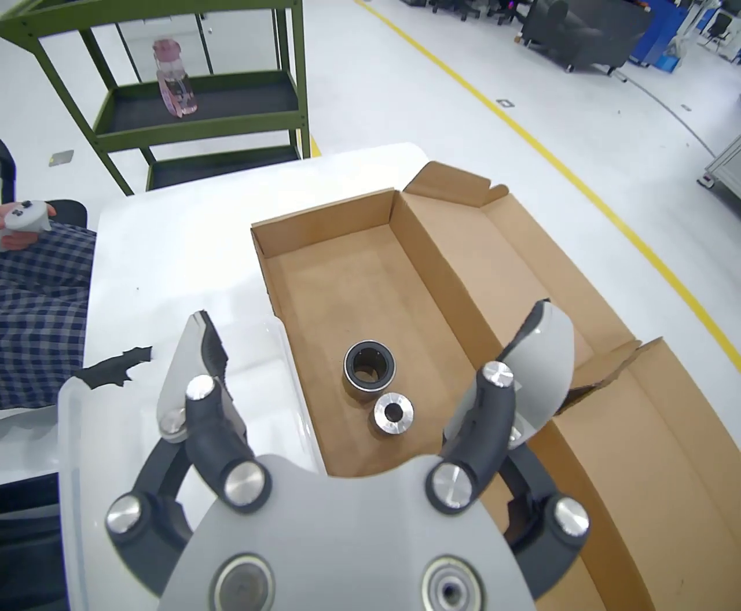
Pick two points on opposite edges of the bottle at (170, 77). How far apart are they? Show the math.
Real size ~ 9.0 cm
Edges: (158, 81), (186, 73)
Size in the image = sqrt((186 - 158)**2 + (81 - 73)**2) = 29 px
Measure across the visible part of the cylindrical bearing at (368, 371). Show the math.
Real size ~ 5.1 cm
Edges: (347, 352), (386, 387)
Size in the image = sqrt((386 - 347)**2 + (387 - 352)**2) = 52 px
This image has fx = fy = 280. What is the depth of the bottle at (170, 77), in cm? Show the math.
Distance from the camera = focal length * real size / size in the image = 280 * 9.0 / 29 = 86.9 cm
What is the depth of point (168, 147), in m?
1.361
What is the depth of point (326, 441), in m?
0.293
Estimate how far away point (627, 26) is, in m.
2.017
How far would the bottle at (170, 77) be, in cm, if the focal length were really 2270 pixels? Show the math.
Distance from the camera = focal length * real size / size in the image = 2270 * 9.0 / 29 = 704.5 cm
